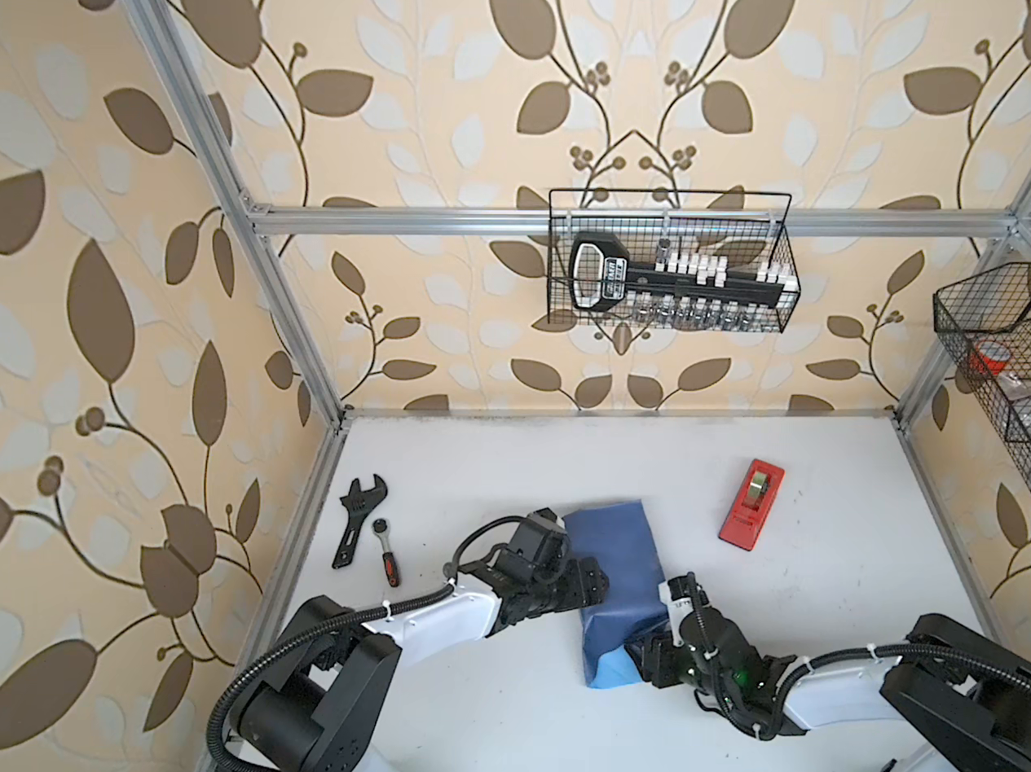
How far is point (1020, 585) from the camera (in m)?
0.95
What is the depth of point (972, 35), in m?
0.76
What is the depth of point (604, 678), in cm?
88.3
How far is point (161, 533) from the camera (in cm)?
78.4
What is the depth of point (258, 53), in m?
0.78
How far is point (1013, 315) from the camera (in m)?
0.89
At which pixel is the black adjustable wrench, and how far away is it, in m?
(360, 499), 1.083 m
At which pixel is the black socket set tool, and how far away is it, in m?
(603, 274), 0.854 m
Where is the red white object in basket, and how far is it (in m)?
(993, 361), 0.821 m
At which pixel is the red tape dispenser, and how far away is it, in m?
(752, 501), 1.025 m
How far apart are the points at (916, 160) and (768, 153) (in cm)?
21.8
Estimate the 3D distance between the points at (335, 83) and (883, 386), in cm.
108.2
